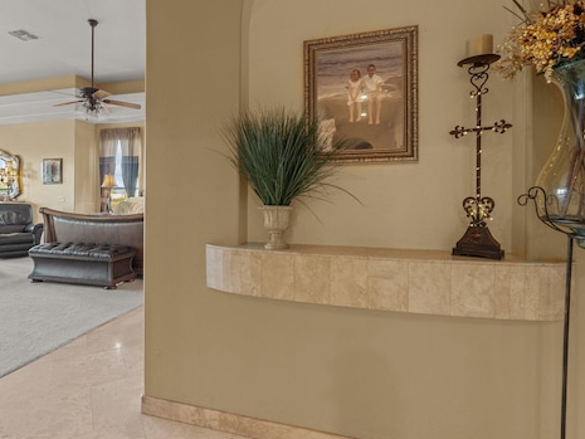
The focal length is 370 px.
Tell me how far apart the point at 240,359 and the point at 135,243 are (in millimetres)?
3721

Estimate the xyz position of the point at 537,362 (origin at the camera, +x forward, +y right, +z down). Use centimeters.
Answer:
(171, 101, 59)

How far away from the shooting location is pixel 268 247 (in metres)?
1.84

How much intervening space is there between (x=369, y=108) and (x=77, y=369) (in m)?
2.64

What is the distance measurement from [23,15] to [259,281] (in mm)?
4667

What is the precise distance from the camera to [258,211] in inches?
80.1

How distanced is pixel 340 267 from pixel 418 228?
1.64 feet

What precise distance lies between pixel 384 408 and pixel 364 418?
11cm

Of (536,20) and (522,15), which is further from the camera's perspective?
(522,15)

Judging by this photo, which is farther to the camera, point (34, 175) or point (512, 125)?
point (34, 175)

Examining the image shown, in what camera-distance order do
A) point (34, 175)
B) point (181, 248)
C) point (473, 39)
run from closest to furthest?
1. point (473, 39)
2. point (181, 248)
3. point (34, 175)

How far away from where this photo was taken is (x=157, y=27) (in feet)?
6.34

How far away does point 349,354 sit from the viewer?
186cm

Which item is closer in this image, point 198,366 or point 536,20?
point 536,20

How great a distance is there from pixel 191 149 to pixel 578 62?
5.27ft

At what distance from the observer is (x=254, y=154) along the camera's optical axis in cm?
177

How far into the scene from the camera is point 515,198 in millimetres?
1799

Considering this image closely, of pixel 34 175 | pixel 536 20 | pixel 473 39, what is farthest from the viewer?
pixel 34 175

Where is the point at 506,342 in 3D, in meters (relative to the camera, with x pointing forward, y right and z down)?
(1.73, 0.90, 0.52)

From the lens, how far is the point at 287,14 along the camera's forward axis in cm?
203

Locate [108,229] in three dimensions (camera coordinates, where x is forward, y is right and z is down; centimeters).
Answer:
(509, -268, 14)

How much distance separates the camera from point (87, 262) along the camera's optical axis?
4638 mm

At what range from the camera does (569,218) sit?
4.51 ft
